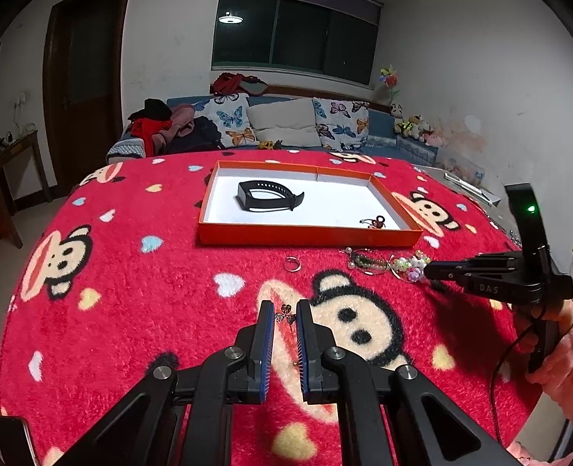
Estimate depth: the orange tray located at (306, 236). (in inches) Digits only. 10.9
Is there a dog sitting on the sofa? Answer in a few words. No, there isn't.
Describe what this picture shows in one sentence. A black gripper points toward a red cloth with cartoon monkey faces, where a white tray with an orange-red rim holds a black band and some small jewelry lies nearby, with a sofa and piled clothes behind.
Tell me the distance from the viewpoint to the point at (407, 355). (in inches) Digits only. 6.9
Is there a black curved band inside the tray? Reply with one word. Yes
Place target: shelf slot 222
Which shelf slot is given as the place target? The place target is shelf slot 222.
